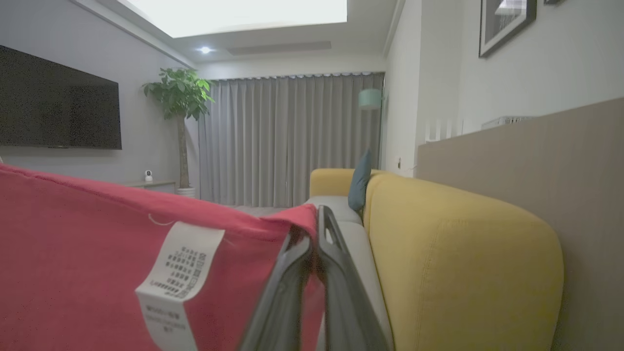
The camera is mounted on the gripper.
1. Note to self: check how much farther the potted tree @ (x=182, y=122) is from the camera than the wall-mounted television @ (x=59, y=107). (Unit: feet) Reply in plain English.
About 4.7 feet further away.
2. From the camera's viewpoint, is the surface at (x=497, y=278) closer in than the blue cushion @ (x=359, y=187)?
Yes.
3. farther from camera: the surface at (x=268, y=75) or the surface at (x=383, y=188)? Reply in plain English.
Looks like the surface at (x=268, y=75).
